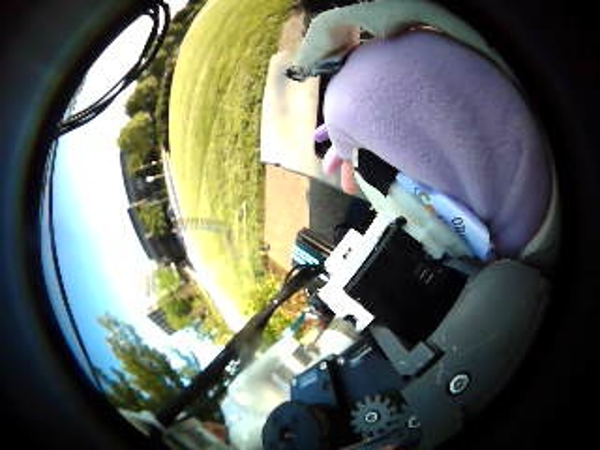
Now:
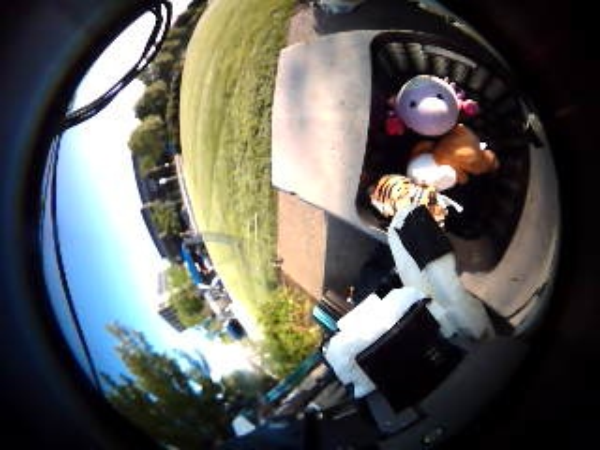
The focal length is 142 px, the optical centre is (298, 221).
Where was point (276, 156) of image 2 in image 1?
[264, 136]
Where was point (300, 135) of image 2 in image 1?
[283, 118]
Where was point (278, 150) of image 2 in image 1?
[266, 131]
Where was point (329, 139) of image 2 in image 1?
[302, 119]
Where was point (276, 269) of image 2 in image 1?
[263, 257]
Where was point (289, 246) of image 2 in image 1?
[275, 231]
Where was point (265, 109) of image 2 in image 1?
[255, 104]
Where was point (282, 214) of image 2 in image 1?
[269, 199]
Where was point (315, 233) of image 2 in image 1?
[299, 213]
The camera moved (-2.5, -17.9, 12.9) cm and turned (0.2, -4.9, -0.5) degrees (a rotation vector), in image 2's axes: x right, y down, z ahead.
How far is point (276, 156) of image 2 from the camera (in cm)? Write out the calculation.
Match in image 1: (264, 136)
Lens distortion: too large to triangulate
Depth ~ 54.4 cm
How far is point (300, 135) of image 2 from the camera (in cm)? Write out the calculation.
Match in image 1: (283, 118)
Lens distortion: too large to triangulate
Depth ~ 42.9 cm
